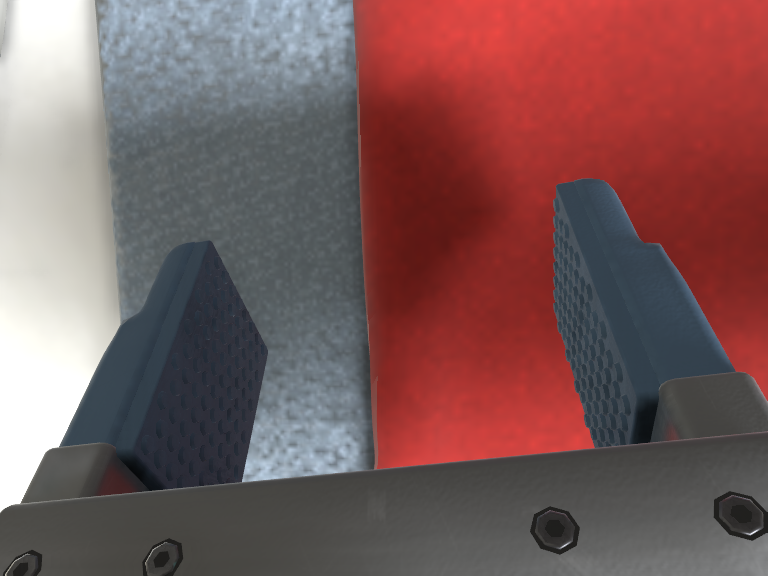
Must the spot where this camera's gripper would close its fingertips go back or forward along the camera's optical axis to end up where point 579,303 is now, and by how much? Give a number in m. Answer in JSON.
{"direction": "back", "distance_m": 0.029}

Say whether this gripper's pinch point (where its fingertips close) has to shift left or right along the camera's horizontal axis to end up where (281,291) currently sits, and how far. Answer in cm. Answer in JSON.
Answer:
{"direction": "left", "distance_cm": 3.5}

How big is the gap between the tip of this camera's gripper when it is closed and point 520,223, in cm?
6.0

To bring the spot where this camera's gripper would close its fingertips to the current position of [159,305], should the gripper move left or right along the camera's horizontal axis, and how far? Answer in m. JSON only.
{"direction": "left", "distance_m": 0.045}

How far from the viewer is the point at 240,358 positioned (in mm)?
128

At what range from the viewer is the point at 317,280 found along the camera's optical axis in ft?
0.608

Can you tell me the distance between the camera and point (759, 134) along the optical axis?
0.163 metres

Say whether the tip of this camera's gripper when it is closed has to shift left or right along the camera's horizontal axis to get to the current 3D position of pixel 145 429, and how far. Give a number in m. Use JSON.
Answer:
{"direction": "left", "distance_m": 0.039}

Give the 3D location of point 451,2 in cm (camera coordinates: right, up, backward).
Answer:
(1.9, 8.1, -16.3)

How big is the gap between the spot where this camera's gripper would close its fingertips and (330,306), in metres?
0.058

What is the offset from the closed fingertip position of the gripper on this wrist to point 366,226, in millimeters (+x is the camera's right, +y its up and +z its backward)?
(-7, 17, -46)

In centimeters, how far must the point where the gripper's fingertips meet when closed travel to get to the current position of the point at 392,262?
4.2

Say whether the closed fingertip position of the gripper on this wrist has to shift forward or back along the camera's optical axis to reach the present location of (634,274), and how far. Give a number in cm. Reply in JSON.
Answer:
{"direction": "back", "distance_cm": 4.1}

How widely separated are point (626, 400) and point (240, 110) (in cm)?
14.8

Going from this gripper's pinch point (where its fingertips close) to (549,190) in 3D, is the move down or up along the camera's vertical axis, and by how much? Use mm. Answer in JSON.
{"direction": "up", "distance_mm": 27}

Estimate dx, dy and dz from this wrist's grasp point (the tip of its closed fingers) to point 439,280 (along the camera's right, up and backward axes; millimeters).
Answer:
(15, 0, -43)

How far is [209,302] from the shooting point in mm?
119

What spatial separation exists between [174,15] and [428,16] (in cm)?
8.2

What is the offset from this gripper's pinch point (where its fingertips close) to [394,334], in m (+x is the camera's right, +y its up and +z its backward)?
(0.001, -0.016, -0.043)

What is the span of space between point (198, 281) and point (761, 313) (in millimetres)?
157
